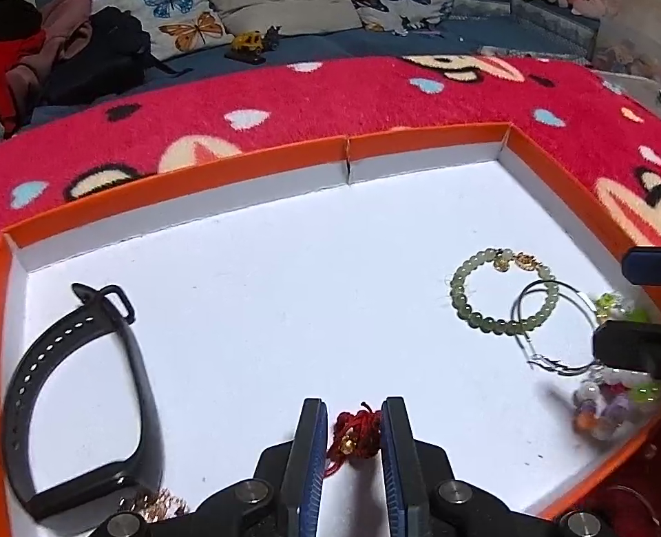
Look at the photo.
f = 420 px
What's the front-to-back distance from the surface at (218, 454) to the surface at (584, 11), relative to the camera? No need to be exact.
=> approximately 1.36m
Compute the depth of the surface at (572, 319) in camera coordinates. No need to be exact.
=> approximately 0.18m
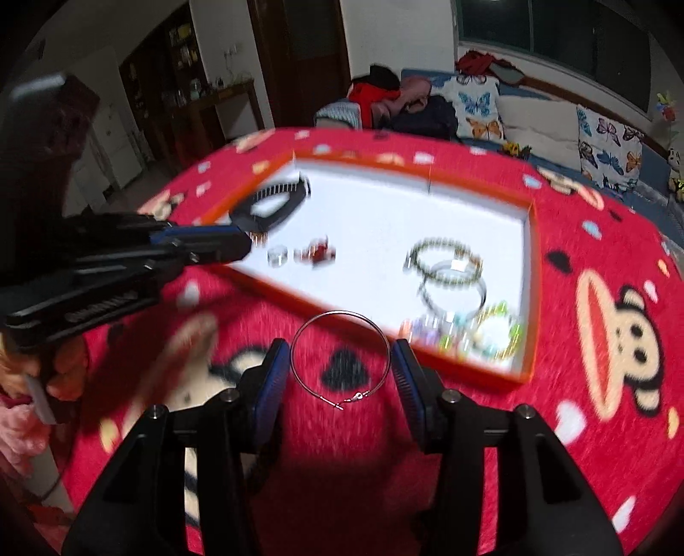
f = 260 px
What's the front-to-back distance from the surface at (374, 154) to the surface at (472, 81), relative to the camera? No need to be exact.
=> approximately 0.75m
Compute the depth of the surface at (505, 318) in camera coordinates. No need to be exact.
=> approximately 0.16m
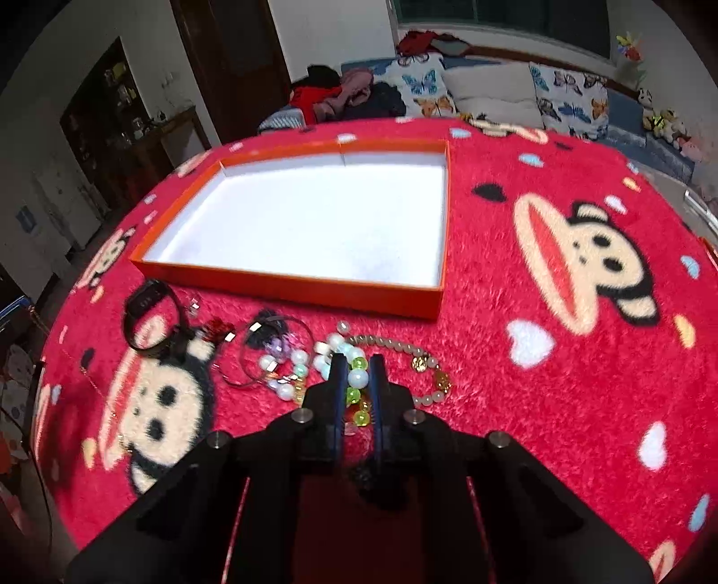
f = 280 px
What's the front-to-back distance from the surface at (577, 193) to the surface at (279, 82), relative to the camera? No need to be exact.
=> approximately 1.47m
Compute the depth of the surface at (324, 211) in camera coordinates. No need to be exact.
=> approximately 0.24m
